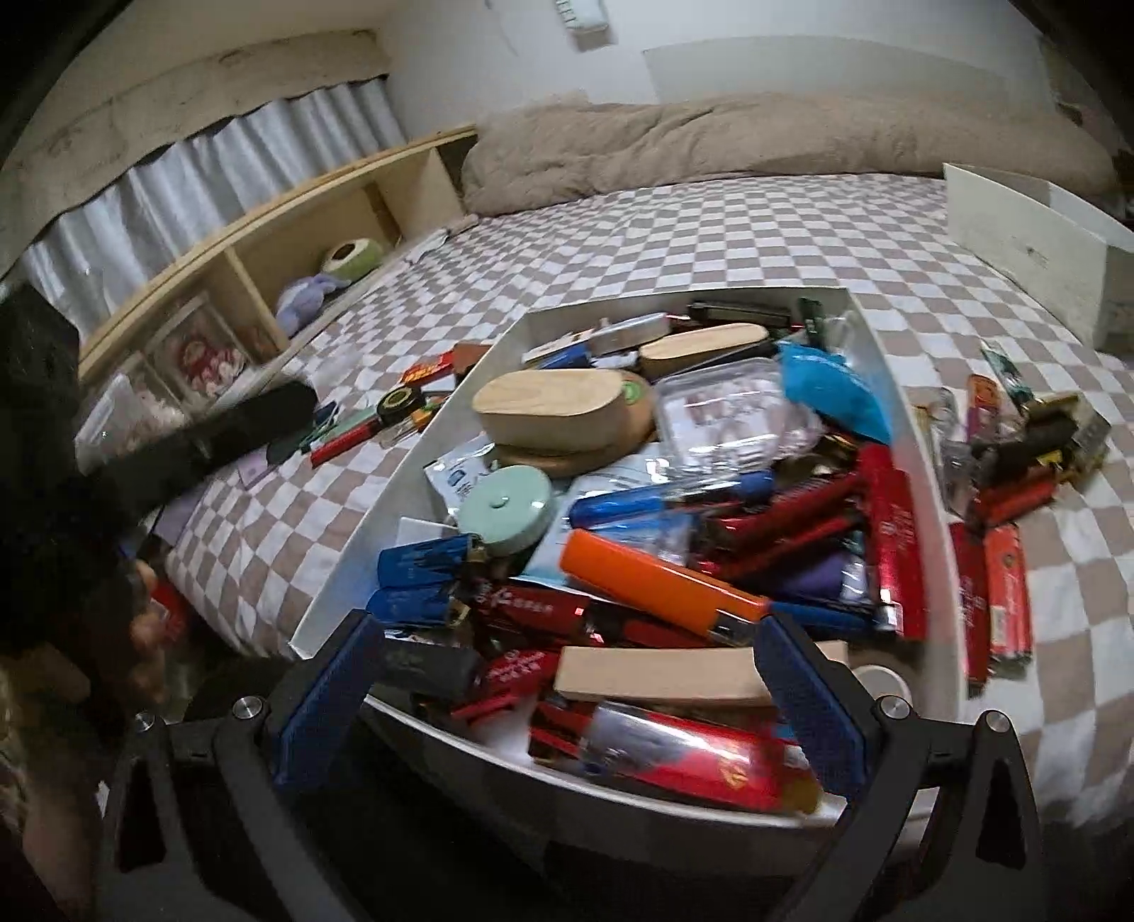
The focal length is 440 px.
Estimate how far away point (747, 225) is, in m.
0.507
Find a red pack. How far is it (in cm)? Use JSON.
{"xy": [681, 752], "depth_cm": 11.1}
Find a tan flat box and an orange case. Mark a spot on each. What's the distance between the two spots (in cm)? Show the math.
Tan flat box: pixel (660, 681), depth ≈ 12.7 cm
Orange case: pixel (660, 586), depth ≈ 14.7 cm
Difference across the image ≈ 2.8 cm
Depth difference = 14.7 − 12.7 = 2.0 cm
Total distance = √(difference across the image² + depth difference²) = √(2.8² + 2.0²) = 3.4 cm
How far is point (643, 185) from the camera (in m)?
0.846
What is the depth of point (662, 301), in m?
0.305
